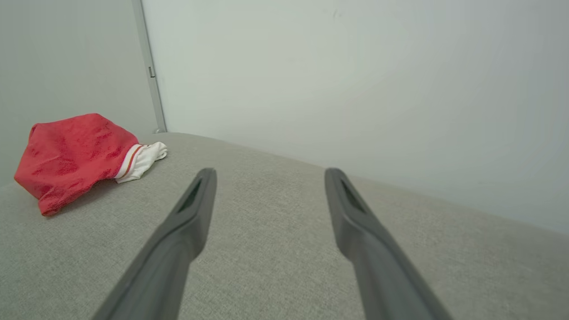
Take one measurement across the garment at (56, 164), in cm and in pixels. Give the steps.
Physical span ≈ 17.7 cm
Endpoints: (16, 181), (130, 133)
Span in pixels = √((130 − 16)² + (181 − 133)²) = 124 px
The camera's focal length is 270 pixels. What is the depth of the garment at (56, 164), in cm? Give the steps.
Depth = focal length × physical span ÷ span in pixels = 270 × 17.7 ÷ 124 = 38.5 cm
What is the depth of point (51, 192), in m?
0.347
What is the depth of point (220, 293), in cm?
24.1
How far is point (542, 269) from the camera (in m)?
0.259
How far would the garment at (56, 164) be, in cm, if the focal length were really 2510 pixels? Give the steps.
Depth = focal length × physical span ÷ span in pixels = 2510 × 17.7 ÷ 124 = 358.3 cm
